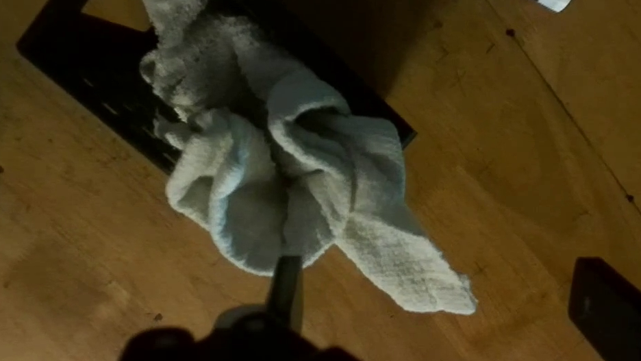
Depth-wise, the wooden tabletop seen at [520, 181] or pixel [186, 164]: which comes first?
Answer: pixel [186, 164]
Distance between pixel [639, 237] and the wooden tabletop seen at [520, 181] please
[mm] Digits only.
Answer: 100
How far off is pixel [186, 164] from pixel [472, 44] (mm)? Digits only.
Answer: 223
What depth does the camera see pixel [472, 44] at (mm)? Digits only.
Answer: 323
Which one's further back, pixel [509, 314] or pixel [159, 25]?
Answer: pixel [509, 314]
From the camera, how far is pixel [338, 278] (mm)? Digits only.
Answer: 351
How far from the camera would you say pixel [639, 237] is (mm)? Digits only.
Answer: 348
